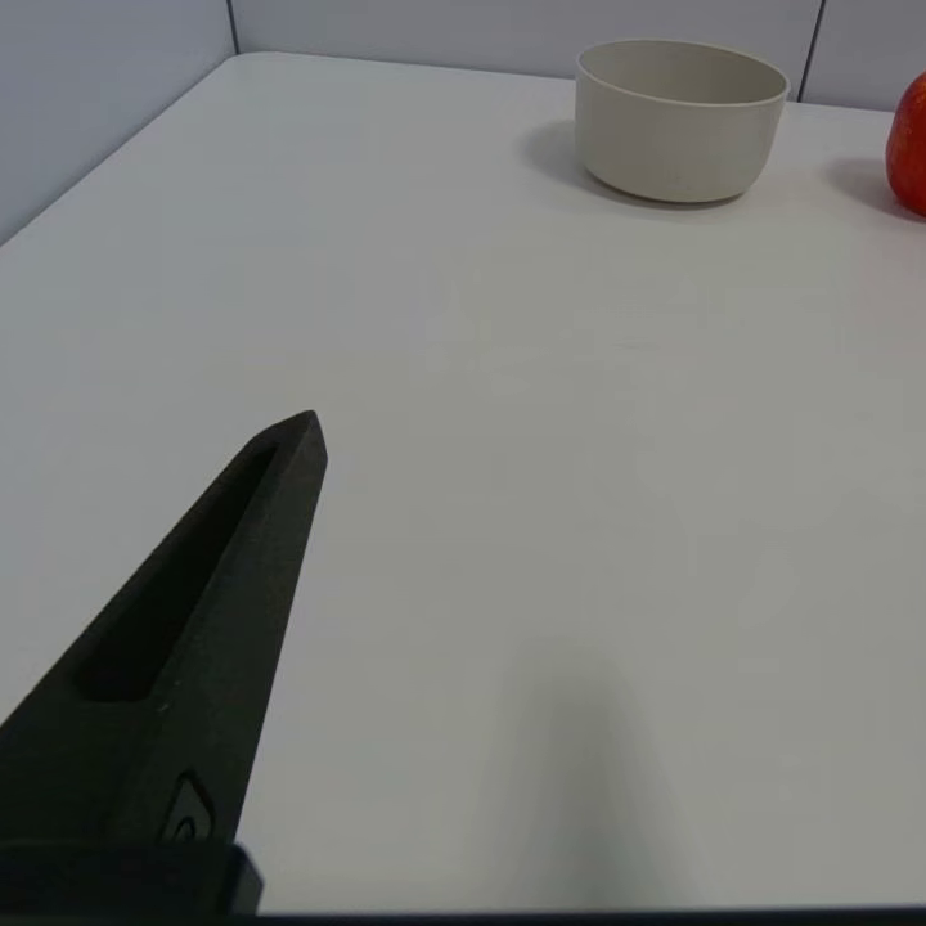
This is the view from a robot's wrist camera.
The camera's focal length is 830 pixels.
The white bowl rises 2 in from the table.
